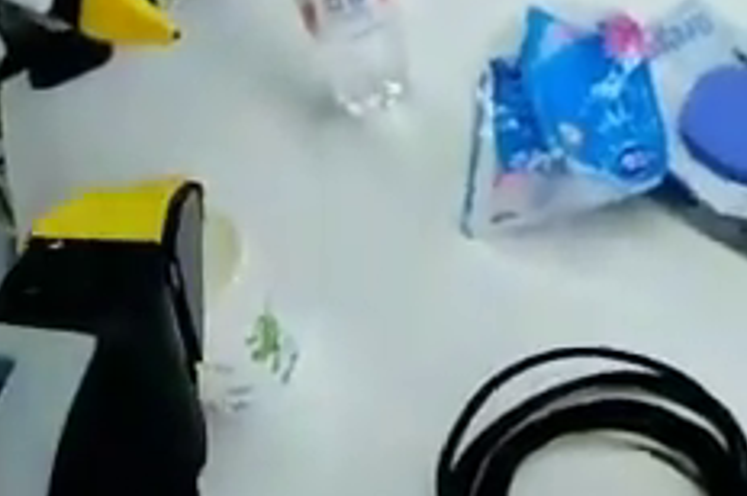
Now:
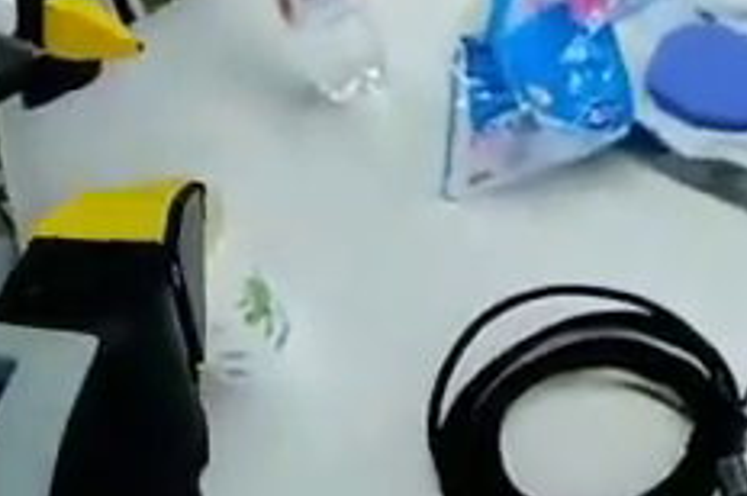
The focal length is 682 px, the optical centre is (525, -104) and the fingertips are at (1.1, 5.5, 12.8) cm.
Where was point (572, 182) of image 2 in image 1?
[599, 228]
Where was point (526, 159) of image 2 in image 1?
[553, 200]
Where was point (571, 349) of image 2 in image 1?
[588, 409]
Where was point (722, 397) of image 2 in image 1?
[739, 472]
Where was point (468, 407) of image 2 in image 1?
[477, 460]
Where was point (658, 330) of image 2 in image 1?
[678, 395]
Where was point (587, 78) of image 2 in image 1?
[621, 120]
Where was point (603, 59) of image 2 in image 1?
[638, 100]
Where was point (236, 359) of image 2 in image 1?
[242, 393]
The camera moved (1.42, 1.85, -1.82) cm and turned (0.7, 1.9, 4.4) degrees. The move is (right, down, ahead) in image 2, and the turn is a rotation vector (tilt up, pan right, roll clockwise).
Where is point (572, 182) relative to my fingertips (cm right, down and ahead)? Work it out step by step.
In image 1: (599, 228)
Lens distortion: too large to triangulate
Depth ≈ 31.8 cm
Right of the camera ≈ 2.4 cm
Down from the camera ≈ 14.3 cm
Offset = (right, down, depth) - fingertips = (2.4, 14.3, 31.8) - (1.1, 5.5, 12.8) = (1.3, 8.8, 19.0) cm
Is that point where the fingertips would close? no
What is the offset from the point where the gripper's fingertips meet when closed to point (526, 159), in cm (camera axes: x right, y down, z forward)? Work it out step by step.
In image 1: (553, 200)
Lens distortion: too large to triangulate
Depth ≈ 31.3 cm
Right of the camera ≈ 0.1 cm
Down from the camera ≈ 12.8 cm
Offset = (right, down, depth) - fingertips = (0.1, 12.8, 31.3) - (1.1, 5.5, 12.8) = (-1.0, 7.3, 18.5) cm
Is that point where the fingertips would close? no
